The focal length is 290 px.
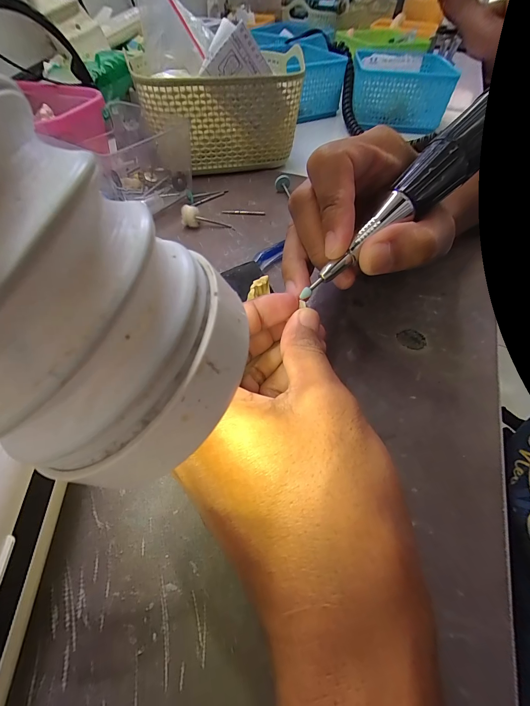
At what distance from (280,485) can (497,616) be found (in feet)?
0.37

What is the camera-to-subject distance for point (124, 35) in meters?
0.41

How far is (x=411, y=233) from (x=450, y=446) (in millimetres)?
111

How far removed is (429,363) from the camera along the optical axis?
187mm

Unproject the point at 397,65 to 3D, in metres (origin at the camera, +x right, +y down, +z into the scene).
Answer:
(0.188, -0.409, 0.417)

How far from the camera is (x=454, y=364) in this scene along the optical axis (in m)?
0.19

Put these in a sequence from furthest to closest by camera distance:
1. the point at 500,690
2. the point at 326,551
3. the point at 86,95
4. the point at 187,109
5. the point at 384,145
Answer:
the point at 86,95, the point at 187,109, the point at 384,145, the point at 500,690, the point at 326,551

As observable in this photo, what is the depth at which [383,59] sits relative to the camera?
0.42 meters

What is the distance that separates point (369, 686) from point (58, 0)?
624 mm

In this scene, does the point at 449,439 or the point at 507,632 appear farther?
the point at 449,439

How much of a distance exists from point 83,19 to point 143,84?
25.0cm

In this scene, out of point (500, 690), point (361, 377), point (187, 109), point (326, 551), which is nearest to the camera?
point (326, 551)

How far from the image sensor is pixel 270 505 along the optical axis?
0.08 metres

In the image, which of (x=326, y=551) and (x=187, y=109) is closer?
(x=326, y=551)

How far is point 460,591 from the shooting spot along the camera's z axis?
120 mm

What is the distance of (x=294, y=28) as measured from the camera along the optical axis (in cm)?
59.7

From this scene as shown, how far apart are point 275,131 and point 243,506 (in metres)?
0.36

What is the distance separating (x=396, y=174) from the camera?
0.15 meters

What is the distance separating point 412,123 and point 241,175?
0.28 meters

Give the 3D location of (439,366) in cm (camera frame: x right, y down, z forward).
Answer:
(11.0, 0.8, 18.6)

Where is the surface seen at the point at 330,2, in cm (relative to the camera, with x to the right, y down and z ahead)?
(12.6, -67.7, 56.8)

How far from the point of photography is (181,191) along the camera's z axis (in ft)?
0.98

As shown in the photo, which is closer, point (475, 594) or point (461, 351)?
point (475, 594)
